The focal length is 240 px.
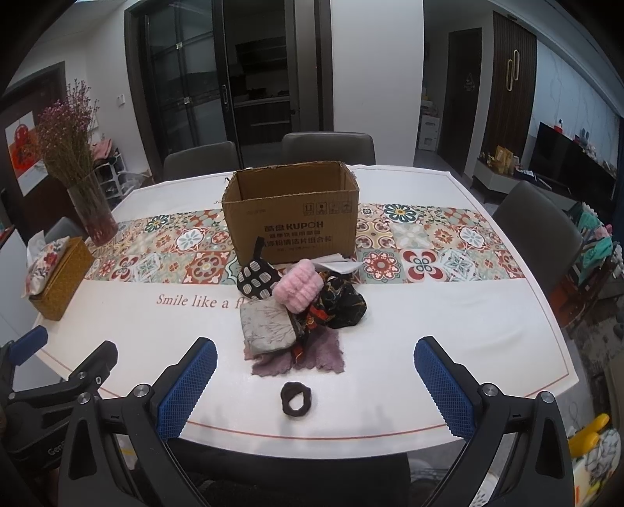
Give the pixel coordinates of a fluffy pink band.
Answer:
(300, 289)

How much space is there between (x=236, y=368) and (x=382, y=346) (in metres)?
0.228

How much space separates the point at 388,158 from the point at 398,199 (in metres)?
1.134

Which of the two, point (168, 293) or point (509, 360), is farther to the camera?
point (168, 293)

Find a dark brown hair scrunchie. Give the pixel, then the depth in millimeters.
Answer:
(296, 400), 296 millimeters

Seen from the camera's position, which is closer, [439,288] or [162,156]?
[439,288]

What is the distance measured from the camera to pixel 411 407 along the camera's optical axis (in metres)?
0.277

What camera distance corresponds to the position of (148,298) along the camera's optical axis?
42.9 centimetres

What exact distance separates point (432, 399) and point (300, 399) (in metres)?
0.190

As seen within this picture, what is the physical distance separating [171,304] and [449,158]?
12.229 ft

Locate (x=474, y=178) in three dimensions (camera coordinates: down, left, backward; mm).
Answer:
(-1084, -1888, -2268)

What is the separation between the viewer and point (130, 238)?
595 mm

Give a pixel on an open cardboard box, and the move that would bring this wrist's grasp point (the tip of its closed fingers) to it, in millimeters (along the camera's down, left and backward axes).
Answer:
(291,213), offset (-130, 42, -267)

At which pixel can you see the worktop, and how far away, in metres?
(449,312), 0.383 metres

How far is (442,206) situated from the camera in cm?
63.7

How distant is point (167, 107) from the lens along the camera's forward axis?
4.403 feet

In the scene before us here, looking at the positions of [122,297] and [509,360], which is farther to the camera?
[122,297]

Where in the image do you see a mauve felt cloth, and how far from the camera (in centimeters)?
(324,357), 33.1 centimeters

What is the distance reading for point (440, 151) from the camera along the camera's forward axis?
3.138 meters

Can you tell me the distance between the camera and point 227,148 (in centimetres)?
85.2

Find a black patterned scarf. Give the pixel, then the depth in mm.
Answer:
(343, 302), 357 mm

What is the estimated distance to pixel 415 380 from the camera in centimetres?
30.6

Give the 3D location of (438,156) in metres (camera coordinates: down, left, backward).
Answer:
(-1.797, -1.958, -3.174)
